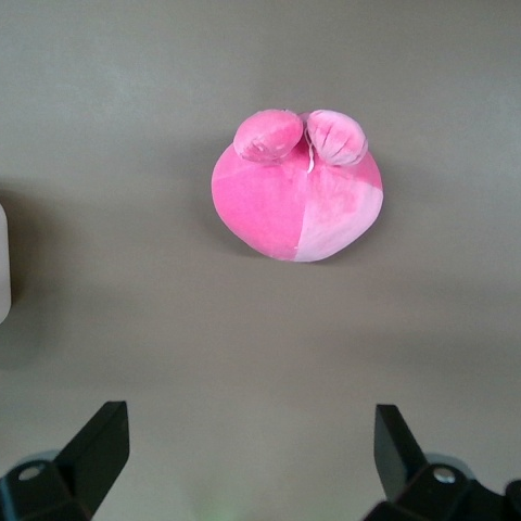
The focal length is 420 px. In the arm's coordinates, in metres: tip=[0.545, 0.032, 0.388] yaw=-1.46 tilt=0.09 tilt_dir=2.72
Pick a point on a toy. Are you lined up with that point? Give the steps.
Toy: at (296, 185)
Going straight down, the gripper lands at: (286, 249)
Offset right in the picture: about 0.014 m
Offset up in the picture: about 0.085 m
Picture right, in the arm's axes = (cos(yaw), sin(yaw)) = (cos(-1.46), sin(-1.46)) = (0.111, -0.994)
Picture up, in the arm's axes = (-sin(yaw), cos(yaw)) = (0.994, 0.111)
Move = offset right * picture right + offset up * picture up = 0.014 * (0.111, -0.994) + 0.085 * (0.994, 0.111) = (0.086, -0.004) m
New position = tip + move = (0.545, 0.032) + (0.086, -0.004) = (0.631, 0.028) m
Distance to move = sqrt(0.086^2 + (-0.004)^2) = 0.086 m
Lined up (within 0.02 m)? 0.086 >= 0.02, so no
